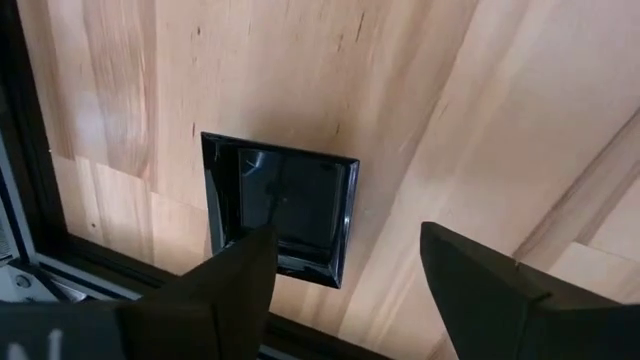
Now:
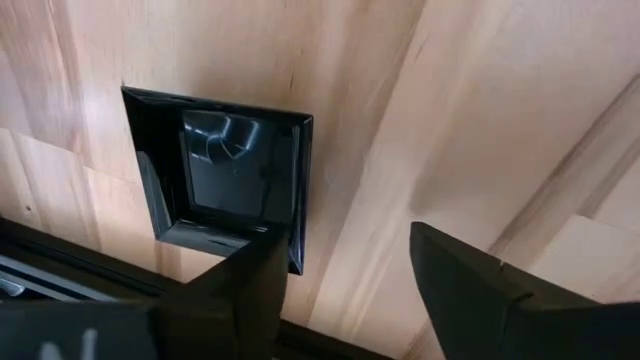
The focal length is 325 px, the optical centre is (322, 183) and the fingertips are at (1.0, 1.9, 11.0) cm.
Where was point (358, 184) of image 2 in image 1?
[389, 214]
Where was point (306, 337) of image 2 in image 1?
[335, 346]
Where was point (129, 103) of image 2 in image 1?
[207, 146]
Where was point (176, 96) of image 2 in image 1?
[243, 140]
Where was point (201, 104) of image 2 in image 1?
[265, 148]
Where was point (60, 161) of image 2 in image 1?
[129, 186]
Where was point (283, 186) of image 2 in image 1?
[325, 214]
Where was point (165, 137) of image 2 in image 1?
[229, 170]
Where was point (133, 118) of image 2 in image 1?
[208, 157]
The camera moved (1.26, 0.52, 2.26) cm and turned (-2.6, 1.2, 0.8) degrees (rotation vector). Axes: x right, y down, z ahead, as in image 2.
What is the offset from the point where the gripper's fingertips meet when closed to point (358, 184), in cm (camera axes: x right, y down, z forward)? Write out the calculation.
Same point in image 1: (389, 214)
Lens distortion: small
Without the rotation = (389, 214) rotated by (2.6, -1.2, -0.8) degrees = (382, 198)
Shift in x = 382 - 358 = 24 px
Pixels from centre = 382 - 322 = 60 px
Depth = (focal length * move right - pixels from centre * move ahead) / shift = (325 * 1.26 - 60 * 2.26) / 24 = (409.5 - 135.6) / 24 = 273.9 / 24 = 11.4 cm
Right of the camera = (x - centre x) * depth / focal length = (358 - 322) * 11.4 / 325 = 1.3 cm
Down from the camera = (y - centre y) * depth / focal length = (184 - 183) * 11.4 / 325 = 0.0 cm
Offset = (right, down, depth) - fingertips = (1.3, 0.0, 11.4) - (1.0, 1.9, 11.0) = (0.3, -1.9, 0.4) cm
If I closed now, would that point be between the fingertips? maybe
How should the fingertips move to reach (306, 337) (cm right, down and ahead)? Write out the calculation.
Same point in image 1: (335, 346)
Lens distortion: small
Without the rotation = (335, 346) rotated by (2.6, -1.2, -0.8) degrees = (330, 328)
Shift in x = 330 - 306 = 24 px
Pixels from centre = 330 - 322 = 8 px
Depth = (focal length * move right - pixels from centre * move ahead) / shift = (325 * 1.26 - 8 * 2.26) / 24 = (409.5 - 18.08) / 24 = 391.42 / 24 = 16.3 cm
Right of the camera = (x - centre x) * depth / focal length = (306 - 322) * 16.3 / 325 = -0.8 cm
Down from the camera = (y - centre y) * depth / focal length = (337 - 183) * 16.3 / 325 = 7.7 cm
Offset = (right, down, depth) - fingertips = (-0.8, 7.7, 16.3) - (1.0, 1.9, 11.0) = (-1.8, 5.8, 5.3) cm
If I closed now, would that point be between the fingertips? no
